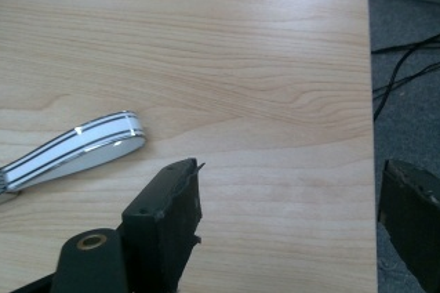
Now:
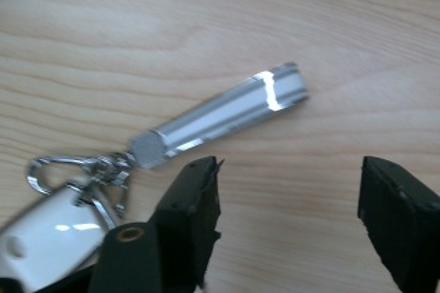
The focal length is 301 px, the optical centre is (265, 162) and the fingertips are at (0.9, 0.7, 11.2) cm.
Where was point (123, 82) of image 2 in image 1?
out of view
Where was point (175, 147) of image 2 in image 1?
[19, 181]
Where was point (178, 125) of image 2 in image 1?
[24, 160]
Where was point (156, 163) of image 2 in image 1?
out of view
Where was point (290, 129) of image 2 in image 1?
[136, 168]
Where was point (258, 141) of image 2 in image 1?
[104, 180]
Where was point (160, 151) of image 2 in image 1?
[2, 186]
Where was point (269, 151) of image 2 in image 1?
[114, 188]
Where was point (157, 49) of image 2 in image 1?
[26, 109]
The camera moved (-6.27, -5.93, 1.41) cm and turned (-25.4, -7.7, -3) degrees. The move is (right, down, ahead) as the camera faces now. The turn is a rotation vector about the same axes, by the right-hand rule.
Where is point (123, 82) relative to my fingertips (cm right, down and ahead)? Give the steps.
Same point in image 1: out of view, so can't triangulate
Estimated depth ~ 15.2 cm
Right of the camera = (x - centre x) * depth / focal length = (123 - 265) * 15.2 / 301 = -7.2 cm
Down from the camera = (y - centre y) * depth / focal length = (82 - 162) * 15.2 / 301 = -4.0 cm
From the fingertips = (right, down, depth) - fingertips = (-7.2, -4.0, 15.2) - (0.9, 0.7, 11.2) = (-8.1, -4.7, 4.0) cm
Between the fingers? no
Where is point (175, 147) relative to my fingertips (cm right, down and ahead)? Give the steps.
Same point in image 1: (19, 181)
Lens distortion: small
Corrected for the turn = (19, 181) rotated by (25.4, 7.7, 3) degrees = (67, 34)
Parallax in y = 34 - 147 = -113 px
Pixels from centre = 34 - 162 = -128 px
Depth = (focal length * move down - pixels from centre * move ahead) / parallax = (301 * (-5.93) - (-128) * 1.41) / (-113) = (-1784.93 - (-180.48)) / (-113) = -1604.45 / (-113) = 14.2 cm
Right of the camera = (x - centre x) * depth / focal length = (175 - 265) * 14.2 / 301 = -4.2 cm
Down from the camera = (y - centre y) * depth / focal length = (147 - 162) * 14.2 / 301 = -0.7 cm
From the fingertips = (right, down, depth) - fingertips = (-4.2, -0.7, 14.2) - (0.9, 0.7, 11.2) = (-5.1, -1.4, 3.0) cm
Between the fingers? no
